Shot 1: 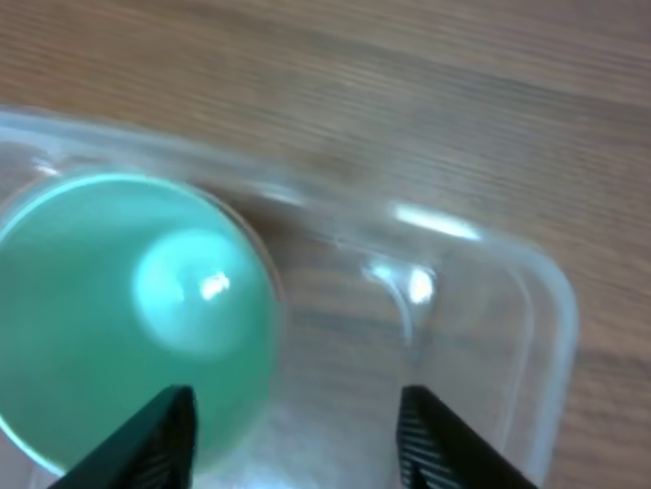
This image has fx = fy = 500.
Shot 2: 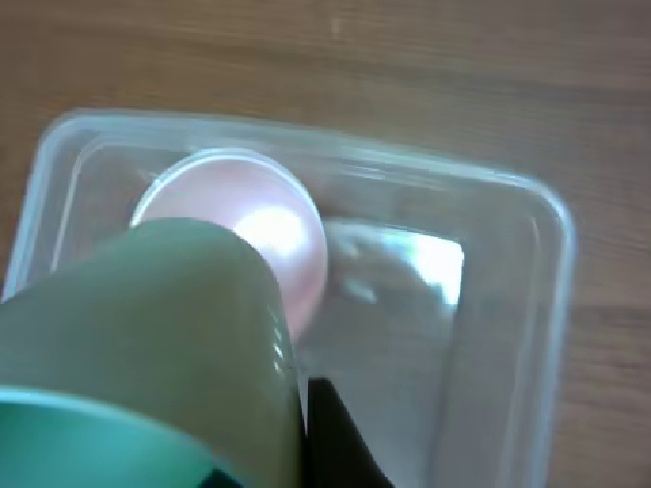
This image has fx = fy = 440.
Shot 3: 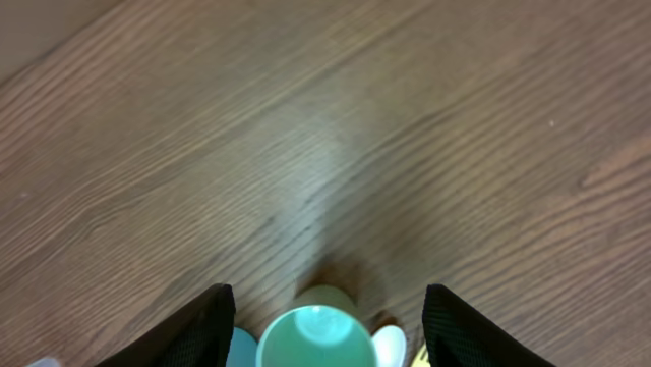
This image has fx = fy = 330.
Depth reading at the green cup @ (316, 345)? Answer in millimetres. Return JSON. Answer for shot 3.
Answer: {"estimate_mm": 291}
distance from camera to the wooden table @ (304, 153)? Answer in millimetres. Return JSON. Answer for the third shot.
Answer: {"estimate_mm": 300}
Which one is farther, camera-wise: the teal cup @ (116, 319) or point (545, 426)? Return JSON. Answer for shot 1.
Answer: {"estimate": "point (545, 426)"}
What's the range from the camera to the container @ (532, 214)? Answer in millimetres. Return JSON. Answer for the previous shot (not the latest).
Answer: {"estimate_mm": 231}
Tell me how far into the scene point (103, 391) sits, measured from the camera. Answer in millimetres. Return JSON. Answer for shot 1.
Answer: {"estimate_mm": 137}
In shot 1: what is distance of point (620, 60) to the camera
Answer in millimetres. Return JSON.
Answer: {"estimate_mm": 228}
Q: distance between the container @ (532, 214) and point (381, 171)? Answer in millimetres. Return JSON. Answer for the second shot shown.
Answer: {"estimate_mm": 80}
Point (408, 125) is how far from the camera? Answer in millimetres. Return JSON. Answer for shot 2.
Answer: {"estimate_mm": 243}
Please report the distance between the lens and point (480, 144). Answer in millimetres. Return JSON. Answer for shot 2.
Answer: {"estimate_mm": 238}
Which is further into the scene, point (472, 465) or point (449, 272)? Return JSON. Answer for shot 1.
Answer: {"estimate": "point (449, 272)"}
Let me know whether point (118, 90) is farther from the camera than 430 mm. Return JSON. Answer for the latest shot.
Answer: {"estimate": false}
